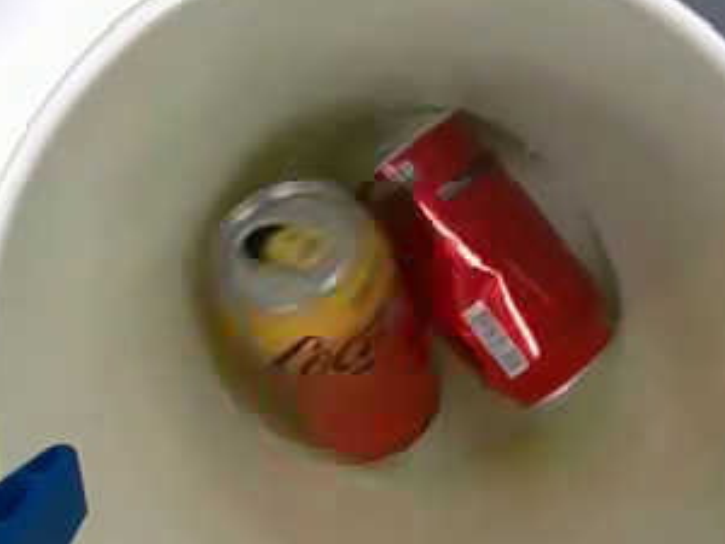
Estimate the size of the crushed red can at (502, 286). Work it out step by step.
Physical size ≈ 11.8 cm
Edge pixels: (397, 148), (574, 380)
Apparent size = √((574 - 397)² + (380 - 148)²) = 292 px
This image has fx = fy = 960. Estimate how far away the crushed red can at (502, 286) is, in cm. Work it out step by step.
Distance from the camera = focal length · physical size / apparent size = 960 · 11.8 / 292 = 38.8 cm
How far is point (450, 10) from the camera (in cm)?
27.0
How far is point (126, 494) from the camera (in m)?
0.270
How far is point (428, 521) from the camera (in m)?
0.367
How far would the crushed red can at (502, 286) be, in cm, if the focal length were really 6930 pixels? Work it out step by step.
Distance from the camera = focal length · physical size / apparent size = 6930 · 11.8 / 292 = 280.0 cm
